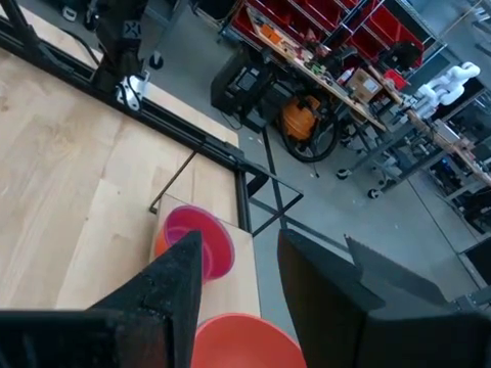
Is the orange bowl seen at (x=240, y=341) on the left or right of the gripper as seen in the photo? Right!
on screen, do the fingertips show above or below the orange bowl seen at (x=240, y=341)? Above.
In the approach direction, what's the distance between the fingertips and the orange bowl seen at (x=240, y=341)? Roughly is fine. About 17 cm.
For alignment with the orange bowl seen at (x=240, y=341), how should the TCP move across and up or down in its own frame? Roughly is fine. 2 cm to the right, then 22 cm down.
